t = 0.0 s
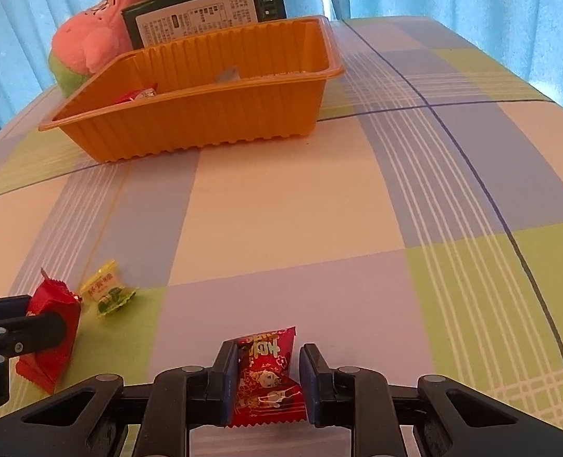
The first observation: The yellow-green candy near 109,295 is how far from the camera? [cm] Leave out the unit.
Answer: 22
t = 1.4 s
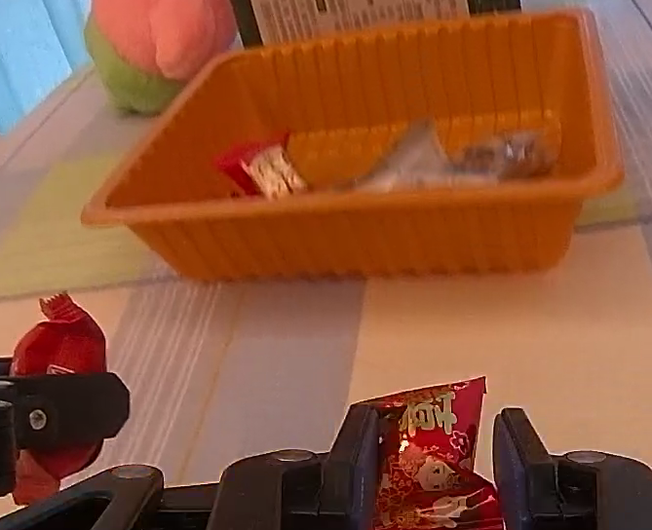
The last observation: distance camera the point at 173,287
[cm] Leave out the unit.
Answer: 42
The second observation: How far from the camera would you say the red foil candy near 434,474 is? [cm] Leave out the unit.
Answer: 13
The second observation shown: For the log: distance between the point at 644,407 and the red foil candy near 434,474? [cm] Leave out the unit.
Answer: 18
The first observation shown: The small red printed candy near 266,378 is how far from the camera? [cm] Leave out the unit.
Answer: 13
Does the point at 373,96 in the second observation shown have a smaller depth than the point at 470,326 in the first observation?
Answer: no
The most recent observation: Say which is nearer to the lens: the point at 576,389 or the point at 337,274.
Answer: point at 576,389
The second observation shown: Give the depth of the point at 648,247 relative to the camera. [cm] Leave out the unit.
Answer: 34
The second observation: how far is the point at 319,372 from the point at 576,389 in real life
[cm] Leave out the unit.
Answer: 12
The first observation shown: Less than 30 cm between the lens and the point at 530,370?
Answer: yes
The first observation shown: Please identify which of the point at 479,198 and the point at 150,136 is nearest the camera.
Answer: point at 479,198
